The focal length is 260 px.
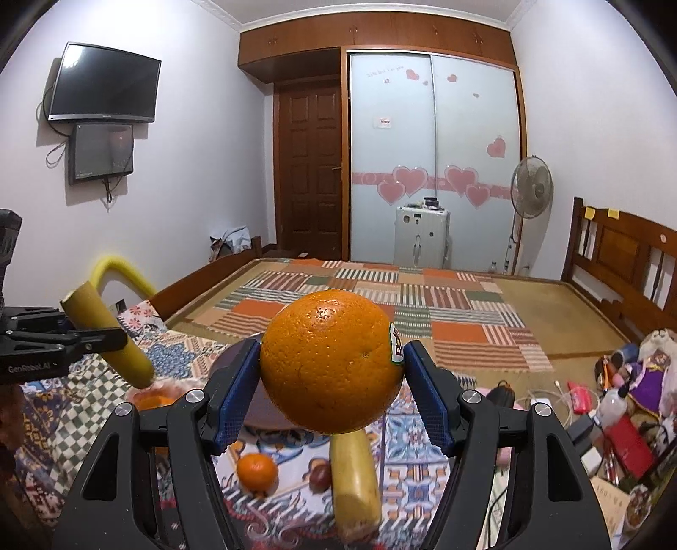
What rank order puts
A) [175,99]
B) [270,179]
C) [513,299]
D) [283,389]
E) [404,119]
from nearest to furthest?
[283,389] < [513,299] < [175,99] < [404,119] < [270,179]

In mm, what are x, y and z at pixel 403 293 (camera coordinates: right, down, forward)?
(293, 53, 1035)

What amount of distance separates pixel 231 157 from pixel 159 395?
7.655ft

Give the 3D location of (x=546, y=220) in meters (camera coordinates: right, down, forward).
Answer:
(1.544, -0.431, 1.368)

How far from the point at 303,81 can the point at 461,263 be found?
2517 millimetres

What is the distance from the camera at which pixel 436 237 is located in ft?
5.405

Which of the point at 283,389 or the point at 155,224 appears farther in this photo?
the point at 155,224

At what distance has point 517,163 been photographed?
1.596m

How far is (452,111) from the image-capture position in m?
1.609

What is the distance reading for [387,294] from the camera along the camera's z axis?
3.368ft

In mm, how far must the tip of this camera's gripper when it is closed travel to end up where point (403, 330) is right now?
701

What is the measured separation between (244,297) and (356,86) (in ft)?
6.272

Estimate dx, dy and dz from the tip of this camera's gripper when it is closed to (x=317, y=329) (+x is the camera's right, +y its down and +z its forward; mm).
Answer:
(-6, -18, -30)

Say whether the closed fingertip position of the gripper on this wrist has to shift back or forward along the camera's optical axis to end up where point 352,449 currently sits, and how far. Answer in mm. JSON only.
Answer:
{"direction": "forward", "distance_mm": 64}

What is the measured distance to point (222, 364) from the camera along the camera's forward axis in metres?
0.321

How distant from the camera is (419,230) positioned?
1677 mm

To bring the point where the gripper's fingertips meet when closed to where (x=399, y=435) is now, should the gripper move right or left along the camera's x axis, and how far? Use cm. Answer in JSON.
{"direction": "right", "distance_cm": 7.2}

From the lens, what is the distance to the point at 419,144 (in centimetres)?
179.5

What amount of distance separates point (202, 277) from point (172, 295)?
0.193 metres

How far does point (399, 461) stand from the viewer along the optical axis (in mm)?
205

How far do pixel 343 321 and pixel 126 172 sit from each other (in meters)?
1.517

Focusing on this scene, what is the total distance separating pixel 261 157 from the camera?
2.618 m

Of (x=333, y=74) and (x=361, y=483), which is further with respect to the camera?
(x=333, y=74)

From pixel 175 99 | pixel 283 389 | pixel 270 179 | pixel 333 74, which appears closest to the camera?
pixel 283 389

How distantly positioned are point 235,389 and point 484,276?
4.639ft

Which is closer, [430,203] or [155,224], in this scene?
[155,224]

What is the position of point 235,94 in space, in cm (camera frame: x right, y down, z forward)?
(-89.8, -176.5, 190.1)
